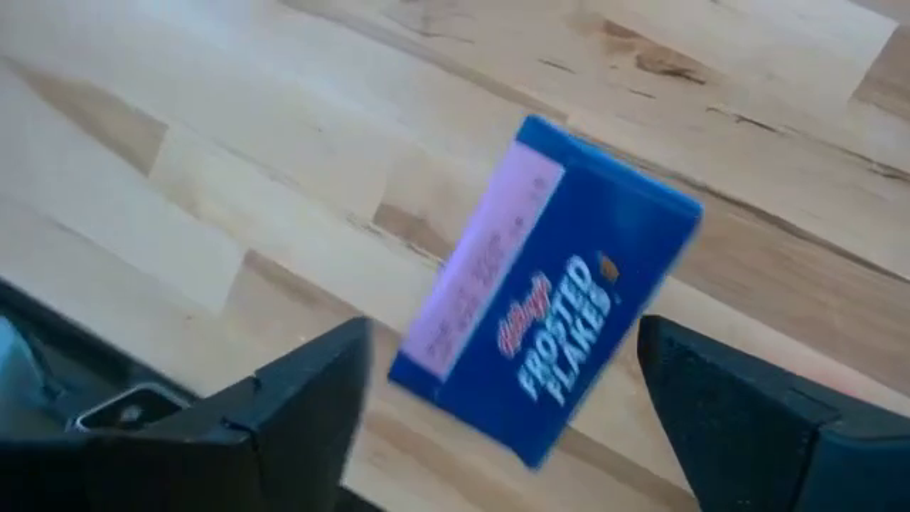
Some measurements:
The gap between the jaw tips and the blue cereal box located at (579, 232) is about 0.029 m.
